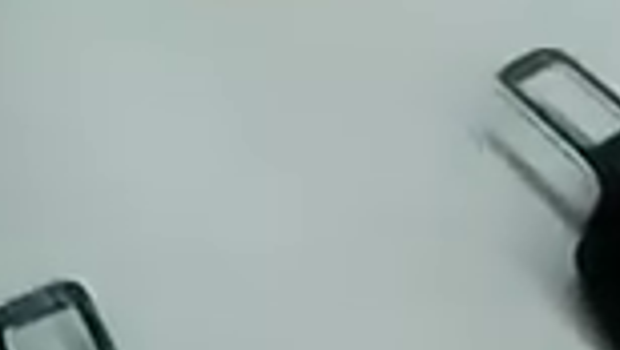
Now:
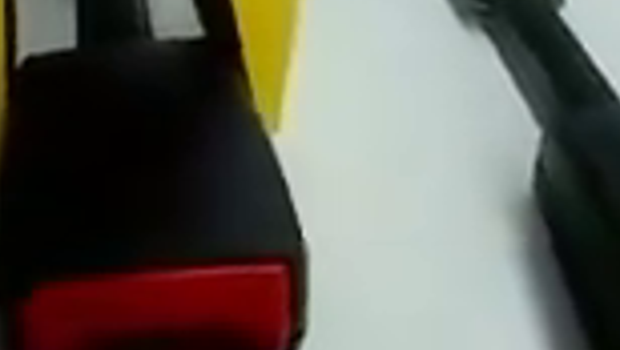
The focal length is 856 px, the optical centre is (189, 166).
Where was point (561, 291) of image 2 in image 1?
out of view
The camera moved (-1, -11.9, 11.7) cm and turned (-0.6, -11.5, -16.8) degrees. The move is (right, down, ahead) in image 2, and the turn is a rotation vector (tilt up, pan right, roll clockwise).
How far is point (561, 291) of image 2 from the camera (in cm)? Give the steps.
Same point in image 1: out of view, so can't triangulate
Depth by eye: about 15.5 cm
